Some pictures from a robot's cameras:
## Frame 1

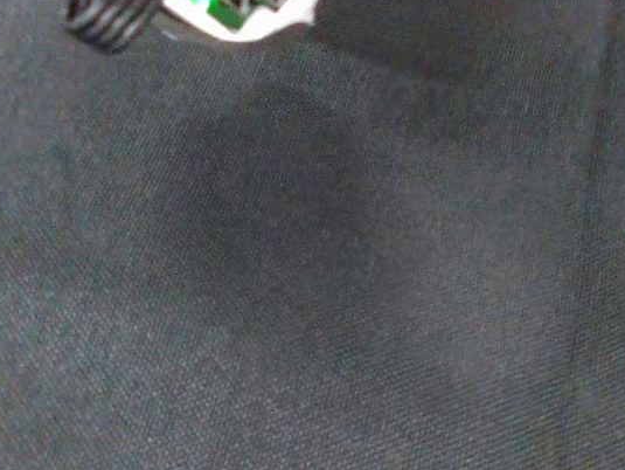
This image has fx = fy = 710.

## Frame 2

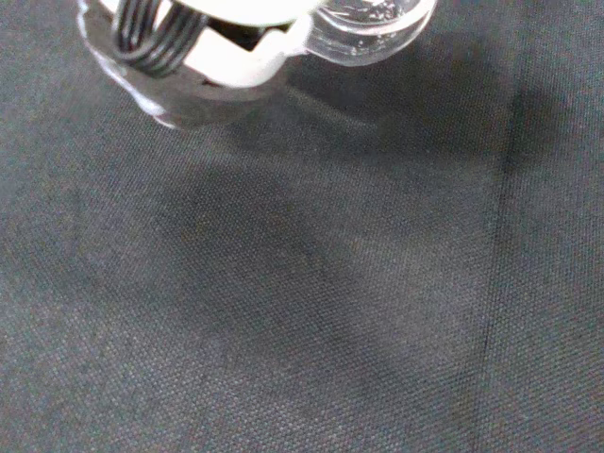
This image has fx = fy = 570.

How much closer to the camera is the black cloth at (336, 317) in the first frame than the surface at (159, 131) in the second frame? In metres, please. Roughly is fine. 0.02
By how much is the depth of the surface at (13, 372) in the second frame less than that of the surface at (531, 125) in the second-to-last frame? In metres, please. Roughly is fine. 0.03
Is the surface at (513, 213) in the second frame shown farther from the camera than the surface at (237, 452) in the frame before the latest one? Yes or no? yes
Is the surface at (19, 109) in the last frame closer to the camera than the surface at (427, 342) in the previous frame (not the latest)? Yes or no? no
